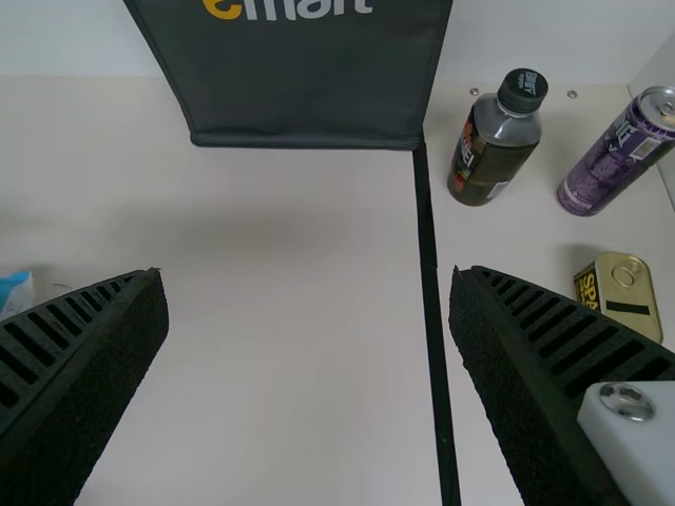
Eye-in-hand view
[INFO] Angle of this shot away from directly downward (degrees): 25 degrees
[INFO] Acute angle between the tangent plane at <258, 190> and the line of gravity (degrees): 90 degrees
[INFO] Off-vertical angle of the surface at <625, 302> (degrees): 86 degrees
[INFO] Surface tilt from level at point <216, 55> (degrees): 89 degrees
